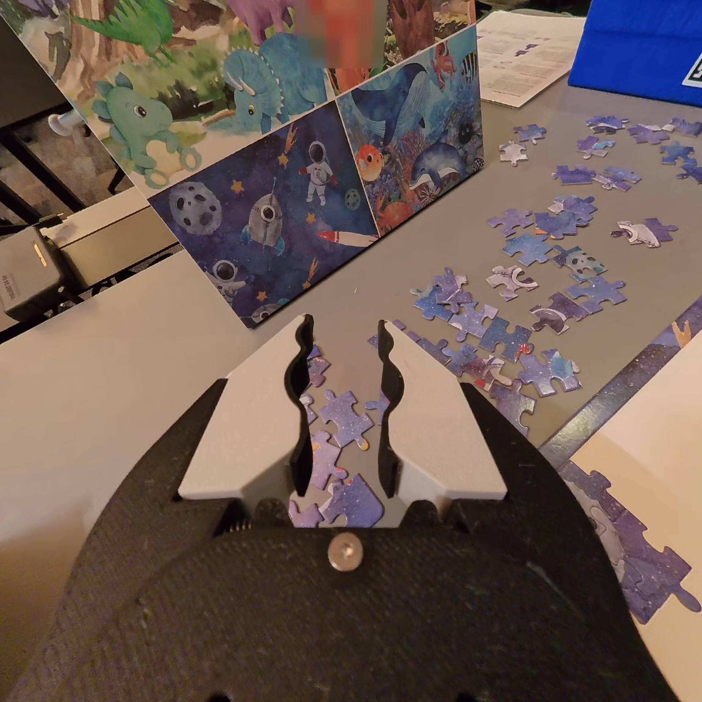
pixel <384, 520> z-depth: 0.17 metres
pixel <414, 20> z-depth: 0.22 metres
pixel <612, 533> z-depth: 0.15 metres
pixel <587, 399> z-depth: 0.19 metres
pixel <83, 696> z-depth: 0.04 metres
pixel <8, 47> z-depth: 0.15 metres
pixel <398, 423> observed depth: 0.08 metres
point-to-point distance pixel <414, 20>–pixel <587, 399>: 0.30 metres
